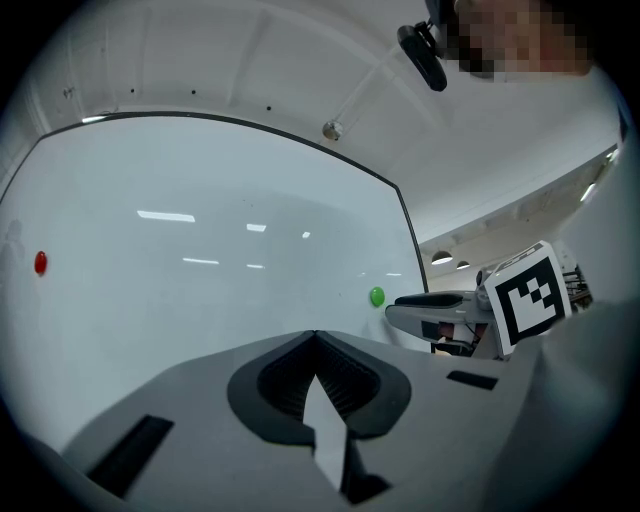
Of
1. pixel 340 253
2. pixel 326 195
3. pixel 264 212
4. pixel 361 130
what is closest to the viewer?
pixel 264 212

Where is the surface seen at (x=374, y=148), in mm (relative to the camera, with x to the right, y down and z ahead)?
(898, -1764, 2091)

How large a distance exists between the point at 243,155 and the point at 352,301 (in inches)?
10.79

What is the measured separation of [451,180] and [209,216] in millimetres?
2618

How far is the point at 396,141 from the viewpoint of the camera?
1935 millimetres

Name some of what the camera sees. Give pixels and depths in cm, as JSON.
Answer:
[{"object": "green magnet", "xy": [376, 296], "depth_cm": 22.5}]

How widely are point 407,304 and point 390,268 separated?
105 millimetres

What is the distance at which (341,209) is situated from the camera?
254 millimetres

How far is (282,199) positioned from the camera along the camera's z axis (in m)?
0.202

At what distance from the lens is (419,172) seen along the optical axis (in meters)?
2.013

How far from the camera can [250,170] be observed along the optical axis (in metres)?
0.191

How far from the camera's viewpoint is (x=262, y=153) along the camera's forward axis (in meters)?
0.212

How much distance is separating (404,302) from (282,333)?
15.9 centimetres

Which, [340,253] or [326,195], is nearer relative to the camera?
[340,253]

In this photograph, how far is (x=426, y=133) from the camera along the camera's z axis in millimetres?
1765

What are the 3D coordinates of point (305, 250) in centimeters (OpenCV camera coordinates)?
(-1.8, -0.7, 19.4)

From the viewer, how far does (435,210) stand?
1.810 metres

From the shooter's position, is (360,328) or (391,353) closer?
(391,353)
